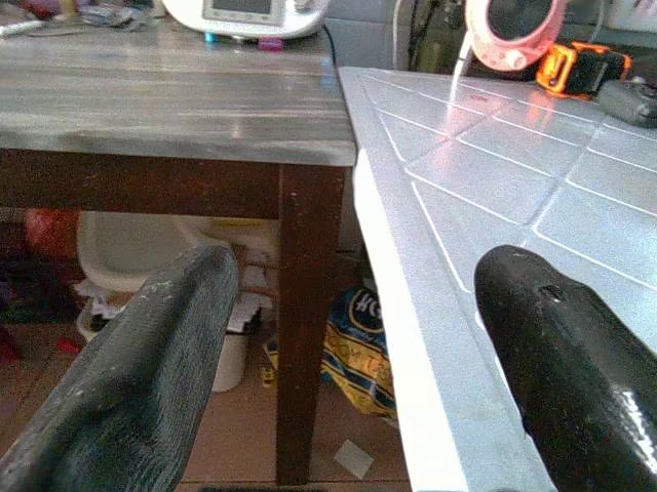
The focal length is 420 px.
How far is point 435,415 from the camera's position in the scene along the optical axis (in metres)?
0.153

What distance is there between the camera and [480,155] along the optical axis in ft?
1.193

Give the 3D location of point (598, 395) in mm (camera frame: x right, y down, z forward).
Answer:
(39, 21, 61)

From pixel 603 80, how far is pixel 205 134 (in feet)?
1.713

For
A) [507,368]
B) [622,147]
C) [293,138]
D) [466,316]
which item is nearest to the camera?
[507,368]

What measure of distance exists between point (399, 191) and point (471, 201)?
0.050m

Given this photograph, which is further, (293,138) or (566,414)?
(293,138)

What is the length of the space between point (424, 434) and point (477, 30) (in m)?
0.576

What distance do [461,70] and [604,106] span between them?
0.662 ft

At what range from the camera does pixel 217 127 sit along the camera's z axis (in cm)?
35.4

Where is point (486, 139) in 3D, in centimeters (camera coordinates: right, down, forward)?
(14.7, -10.7, 39.9)

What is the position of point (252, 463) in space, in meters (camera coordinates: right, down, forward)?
(-0.163, 0.426, 0.834)

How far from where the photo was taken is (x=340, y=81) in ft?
1.794

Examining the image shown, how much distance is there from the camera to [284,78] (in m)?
0.508

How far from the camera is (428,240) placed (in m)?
0.242

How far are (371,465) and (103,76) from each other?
32.08 inches

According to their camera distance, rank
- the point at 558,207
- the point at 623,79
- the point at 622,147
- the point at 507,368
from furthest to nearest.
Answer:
the point at 623,79, the point at 622,147, the point at 558,207, the point at 507,368

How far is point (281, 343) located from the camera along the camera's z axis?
531 millimetres

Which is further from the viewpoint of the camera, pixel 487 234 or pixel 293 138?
pixel 293 138

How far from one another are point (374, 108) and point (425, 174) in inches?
6.61

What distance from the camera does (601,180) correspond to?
343 millimetres

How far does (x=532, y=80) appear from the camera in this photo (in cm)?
62.7

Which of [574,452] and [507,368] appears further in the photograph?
[507,368]
